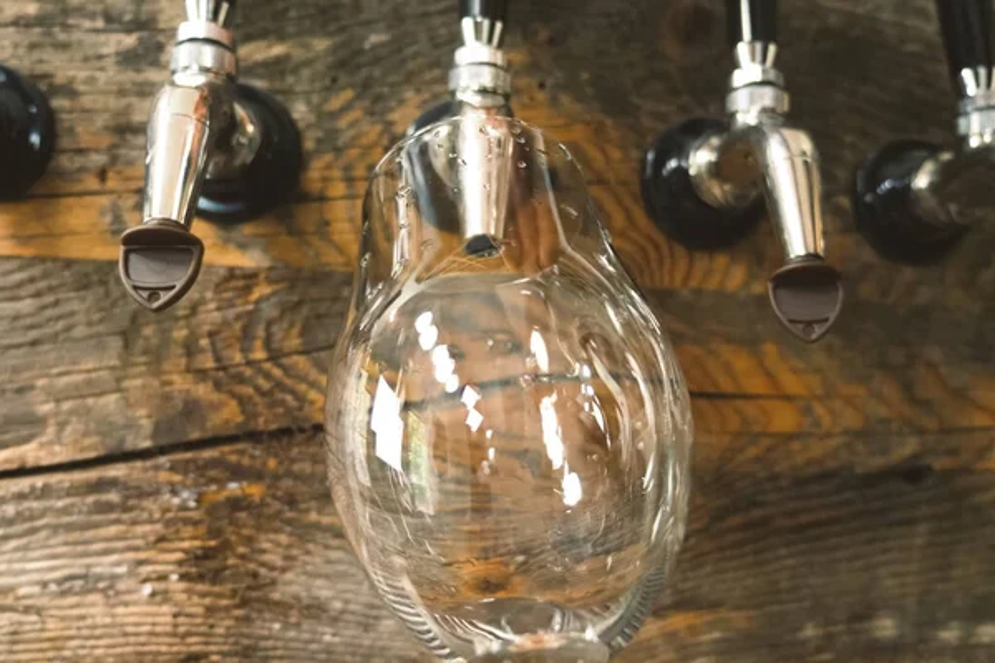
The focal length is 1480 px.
Find the depth of the metal tap body at pixel (763,156).
(A) 129.8 in (B) 73.0 in (C) 23.1 in (D) 41.1 in
(C)
How far do you reckon the black plastic cap at pixel (262,168) is from the tap collar ring at pixel (204,58)?
(A) 2.2 in (B) 6.2 in (C) 3.7 in (D) 1.3 in
(C)
How wide should I open the fingers to get around the tap spout at pixel (790,188)?
(A) 0.9 in (B) 1.4 in (C) 2.1 in
(A)
Estimate the camera's range to the black plastic cap at pixel (262,168).
(A) 14.5 in (B) 48.2 in (C) 26.4 in
(C)
Along its longest axis, how long is the tap collar ring at pixel (204,58)?
(A) 0.5 in (B) 1.0 in
(B)
How long is the glass rim in reality?
(A) 1.6 in (B) 2.9 in
(B)
Before I go further, how long is the black plastic cap at pixel (262,168)?
(A) 1.0 in (B) 1.5 in (C) 2.3 in
(C)
